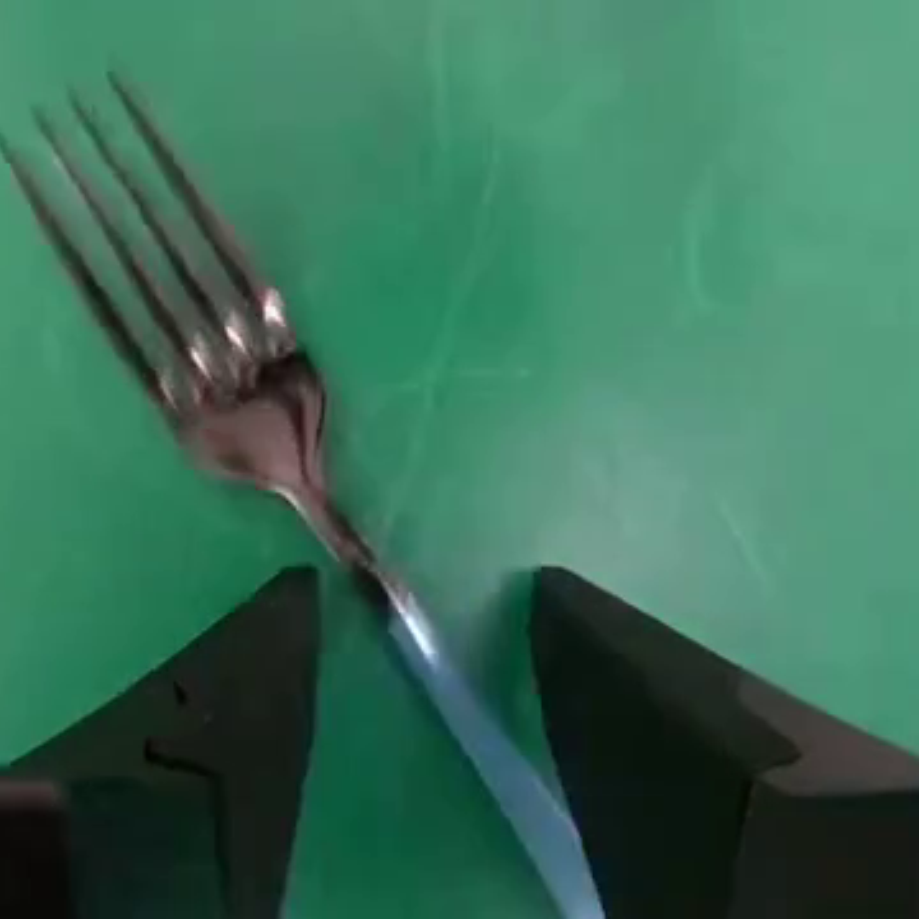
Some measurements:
Question: Please report the left/right offset of the blue-handled fork at (284,460) from the gripper. Use cm. Round it. Just the number. Use signs: + is right.
Answer: -2

Question: How far off is the blue-handled fork at (284,460) from whoever took this picture (cm)? Round it. Just the number.
Answer: 11

Question: you need to point at the blue-handled fork at (284,460) - up or down in your camera picture?
Answer: up

